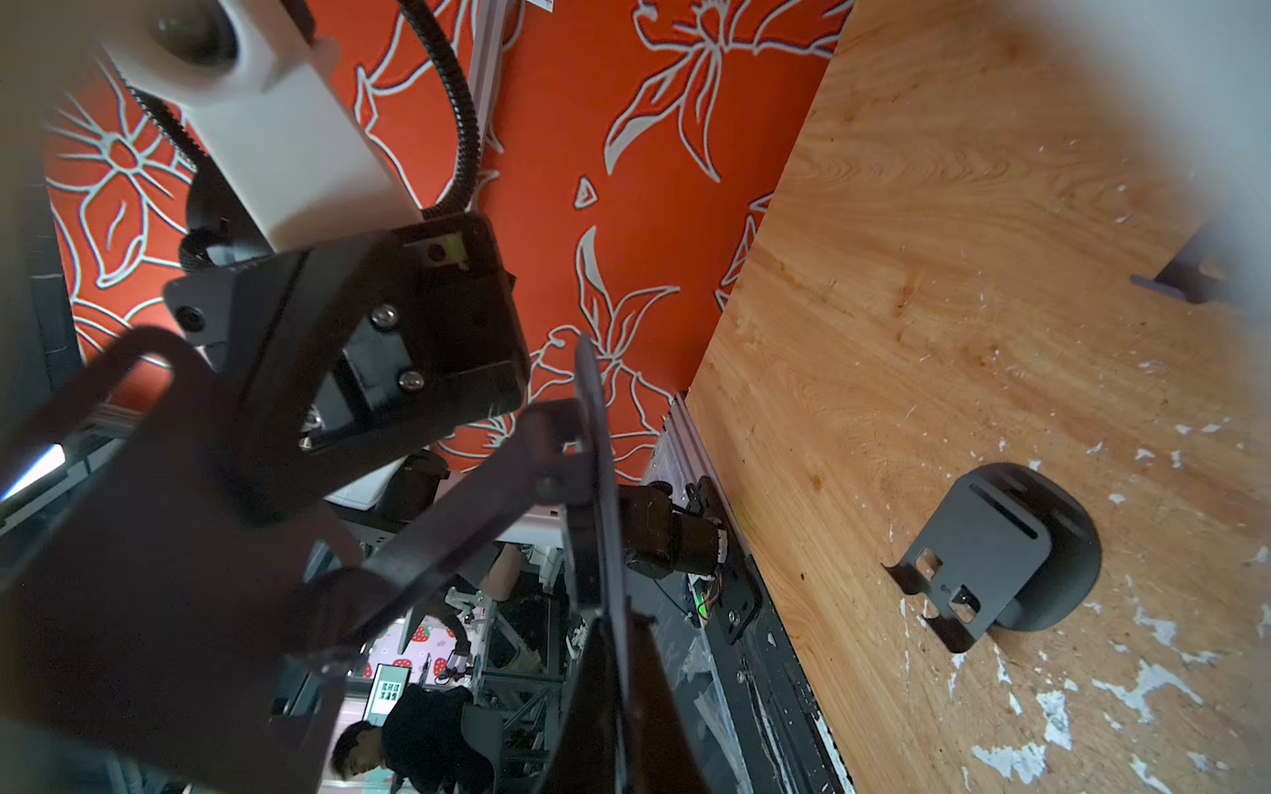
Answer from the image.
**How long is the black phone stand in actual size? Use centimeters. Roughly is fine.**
11

